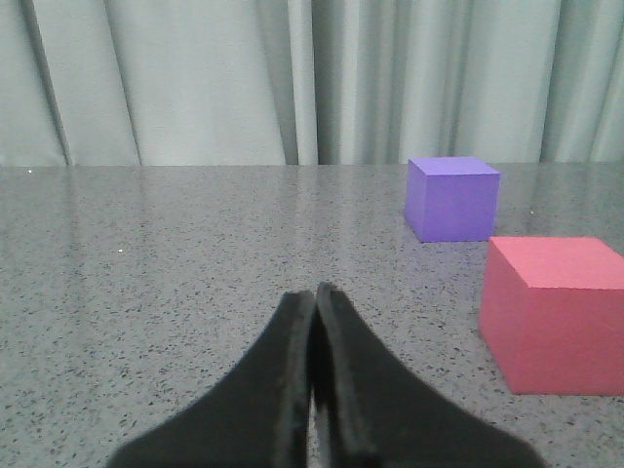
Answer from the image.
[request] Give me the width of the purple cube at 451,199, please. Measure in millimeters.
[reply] Side to side, the width of the purple cube at 451,199 is about 79 millimeters.
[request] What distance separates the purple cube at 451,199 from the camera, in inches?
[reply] The distance from the camera to the purple cube at 451,199 is 15 inches.
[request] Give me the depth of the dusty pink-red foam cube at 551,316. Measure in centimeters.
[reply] Relative to the camera, the dusty pink-red foam cube at 551,316 sits at a depth of 22 centimeters.
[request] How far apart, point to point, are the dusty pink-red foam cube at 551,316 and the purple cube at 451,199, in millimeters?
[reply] The distance from the dusty pink-red foam cube at 551,316 to the purple cube at 451,199 is 184 millimeters.
